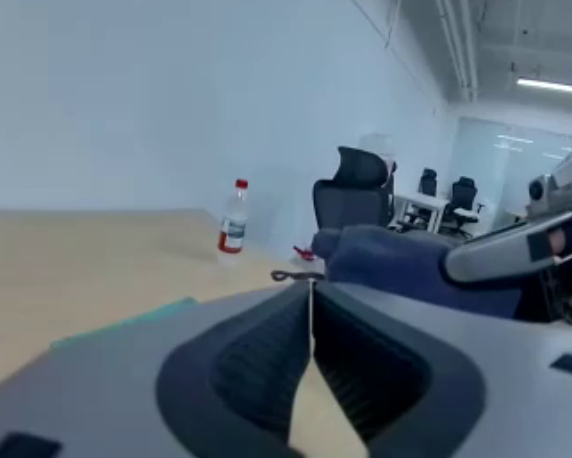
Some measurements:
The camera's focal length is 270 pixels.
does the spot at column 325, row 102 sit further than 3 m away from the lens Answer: no
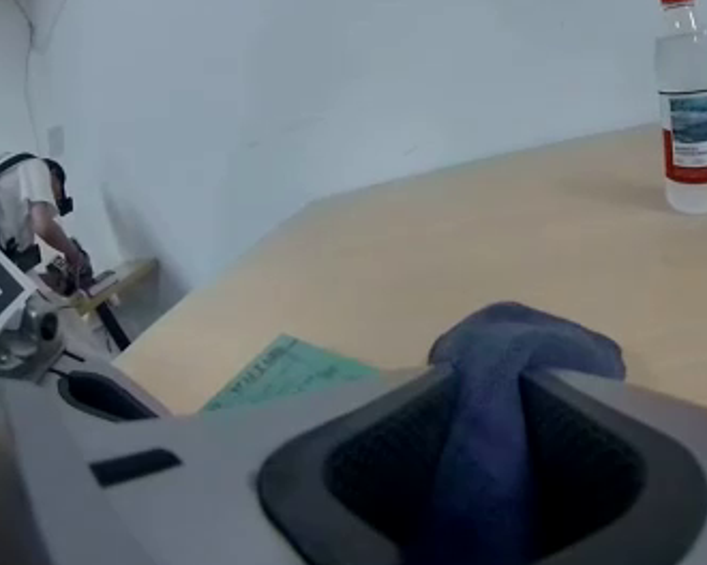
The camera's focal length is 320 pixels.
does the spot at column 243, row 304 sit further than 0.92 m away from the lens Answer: no
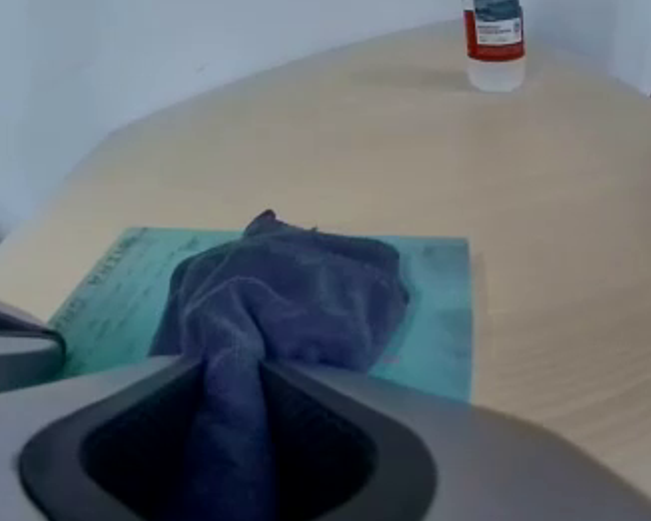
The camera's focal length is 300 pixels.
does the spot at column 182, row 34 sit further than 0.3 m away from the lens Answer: yes
